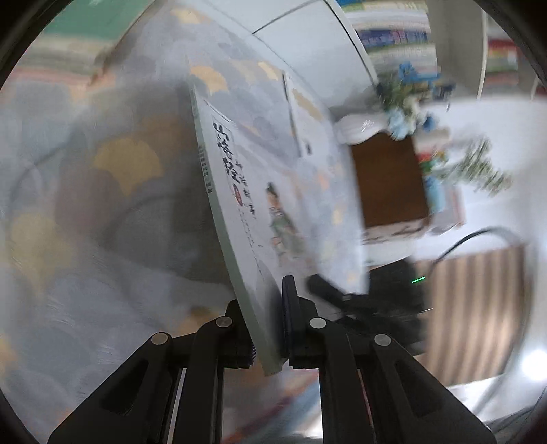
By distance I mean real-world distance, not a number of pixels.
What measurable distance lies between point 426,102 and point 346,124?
33.3 centimetres

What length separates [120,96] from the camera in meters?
0.107

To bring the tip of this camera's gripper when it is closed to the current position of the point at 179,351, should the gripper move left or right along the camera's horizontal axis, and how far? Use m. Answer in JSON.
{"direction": "left", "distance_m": 0.035}

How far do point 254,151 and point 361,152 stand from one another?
56.5 cm

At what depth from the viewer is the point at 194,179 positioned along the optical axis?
0.540 feet

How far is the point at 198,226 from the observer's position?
6.43 inches

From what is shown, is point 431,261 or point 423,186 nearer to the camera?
point 423,186

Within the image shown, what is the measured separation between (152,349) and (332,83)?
0.638 metres

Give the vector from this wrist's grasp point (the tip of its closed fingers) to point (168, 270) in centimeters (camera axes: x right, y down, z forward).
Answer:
(-7.4, -0.4, 0.6)

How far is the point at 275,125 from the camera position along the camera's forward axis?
0.278 meters

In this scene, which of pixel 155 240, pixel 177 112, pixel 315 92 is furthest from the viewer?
pixel 315 92

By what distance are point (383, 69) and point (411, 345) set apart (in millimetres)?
651

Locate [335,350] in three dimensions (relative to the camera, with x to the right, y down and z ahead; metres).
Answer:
(0.022, 0.043, 0.062)

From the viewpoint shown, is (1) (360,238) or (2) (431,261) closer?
(1) (360,238)

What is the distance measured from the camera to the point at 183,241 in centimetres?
15.0

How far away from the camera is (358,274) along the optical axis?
0.508 meters

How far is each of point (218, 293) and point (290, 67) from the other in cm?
50.4

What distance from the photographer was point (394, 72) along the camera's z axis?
0.394 m

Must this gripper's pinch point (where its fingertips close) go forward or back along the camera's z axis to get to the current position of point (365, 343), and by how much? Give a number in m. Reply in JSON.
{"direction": "back", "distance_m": 0.062}

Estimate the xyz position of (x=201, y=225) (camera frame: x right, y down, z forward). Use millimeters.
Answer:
(-57, -2, 166)

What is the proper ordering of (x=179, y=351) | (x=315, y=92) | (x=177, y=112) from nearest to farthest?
(x=179, y=351), (x=177, y=112), (x=315, y=92)

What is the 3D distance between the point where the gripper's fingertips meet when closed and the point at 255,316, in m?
0.052

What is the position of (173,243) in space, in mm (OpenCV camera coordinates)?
(-72, 12, 143)

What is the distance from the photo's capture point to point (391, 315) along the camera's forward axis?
0.149 metres

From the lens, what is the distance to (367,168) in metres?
0.639

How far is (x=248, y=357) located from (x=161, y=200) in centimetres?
12.2
